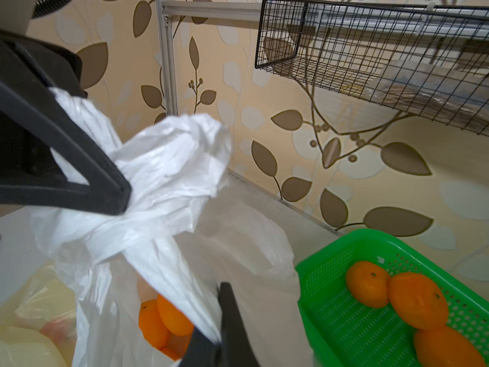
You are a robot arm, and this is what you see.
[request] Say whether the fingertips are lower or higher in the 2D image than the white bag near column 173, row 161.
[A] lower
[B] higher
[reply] [A] lower
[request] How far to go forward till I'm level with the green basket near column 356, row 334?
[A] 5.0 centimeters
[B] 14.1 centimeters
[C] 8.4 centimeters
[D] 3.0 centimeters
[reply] [B] 14.1 centimeters
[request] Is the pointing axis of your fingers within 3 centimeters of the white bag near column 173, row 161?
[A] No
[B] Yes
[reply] [A] No
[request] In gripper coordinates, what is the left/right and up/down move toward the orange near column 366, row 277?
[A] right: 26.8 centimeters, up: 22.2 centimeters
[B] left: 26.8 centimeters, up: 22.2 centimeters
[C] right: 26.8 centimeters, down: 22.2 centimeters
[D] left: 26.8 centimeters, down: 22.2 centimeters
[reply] [C] right: 26.8 centimeters, down: 22.2 centimeters
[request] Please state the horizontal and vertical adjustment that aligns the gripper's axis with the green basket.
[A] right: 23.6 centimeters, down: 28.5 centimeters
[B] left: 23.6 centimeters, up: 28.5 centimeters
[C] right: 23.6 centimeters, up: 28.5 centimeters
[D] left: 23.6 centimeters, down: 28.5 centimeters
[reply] [A] right: 23.6 centimeters, down: 28.5 centimeters
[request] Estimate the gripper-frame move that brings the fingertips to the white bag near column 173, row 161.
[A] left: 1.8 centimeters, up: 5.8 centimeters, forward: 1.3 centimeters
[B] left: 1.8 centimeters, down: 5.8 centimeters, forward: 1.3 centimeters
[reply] [A] left: 1.8 centimeters, up: 5.8 centimeters, forward: 1.3 centimeters
